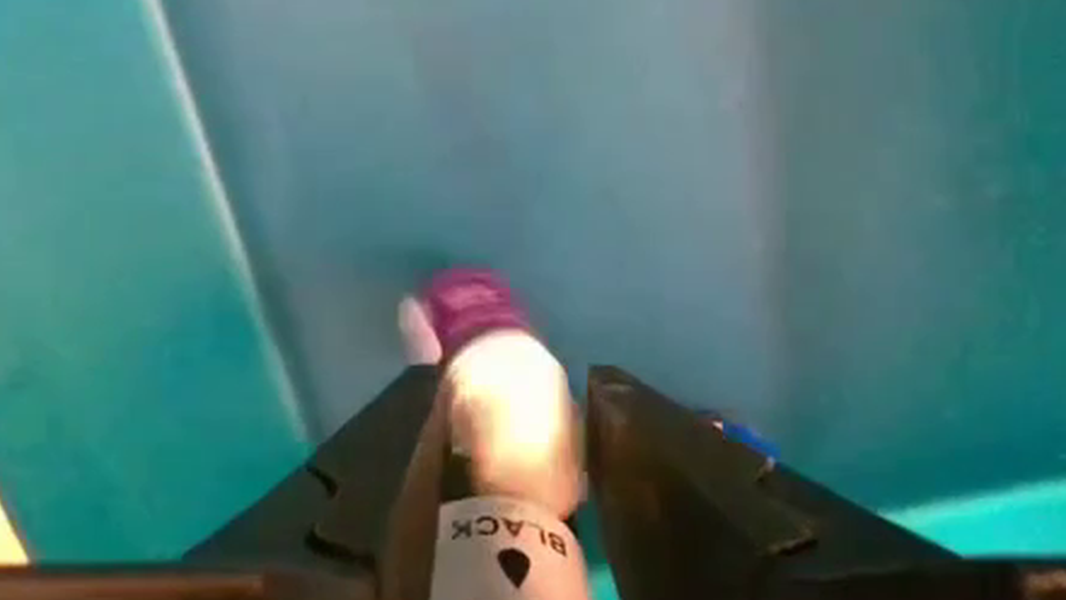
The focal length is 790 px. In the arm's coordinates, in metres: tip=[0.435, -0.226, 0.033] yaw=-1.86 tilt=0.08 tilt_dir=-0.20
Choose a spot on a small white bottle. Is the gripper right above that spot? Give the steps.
Small white bottle: at (501, 458)
Where the gripper would land: (517, 394)
Gap right in the picture ≈ -0.003 m
Gap up in the picture ≈ -0.005 m
Picture right, in the arm's axes = (cos(yaw), sin(yaw)) = (cos(-1.86), sin(-1.86)) = (-0.285, -0.958)
Picture up, in the arm's axes = (-sin(yaw), cos(yaw)) = (0.958, -0.285)
Move = gap right × picture right + gap up × picture up = -0.003 × (-0.285, -0.958) + (-0.005) × (0.958, -0.285) = (-0.004, 0.004) m
New position = tip + move = (0.435, -0.226) + (-0.004, 0.004) = (0.431, -0.222) m
Distance to move = √((-0.004)² + 0.004²) = 0.006 m
Lined up (within 0.02 m)? 0.006 < 0.02, so yes
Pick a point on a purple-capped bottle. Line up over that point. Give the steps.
Purple-capped bottle: at (460, 308)
Where the gripper would land: (517, 394)
Gap right in the picture ≈ -0.009 m
Gap up in the picture ≈ 0.008 m
Picture right, in the arm's axes = (cos(yaw), sin(yaw)) = (cos(-1.86), sin(-1.86)) = (-0.285, -0.958)
Picture up, in the arm's axes = (-sin(yaw), cos(yaw)) = (0.958, -0.285)
Move = gap right × picture right + gap up × picture up = -0.009 × (-0.285, -0.958) + 0.008 × (0.958, -0.285) = (0.010, 0.006) m
New position = tip + move = (0.435, -0.226) + (0.010, 0.006) = (0.445, -0.220) m
Distance to move = √(0.010² + 0.006²) = 0.012 m
Lined up before moving (within 0.02 m)? 0.012 < 0.02, so yes
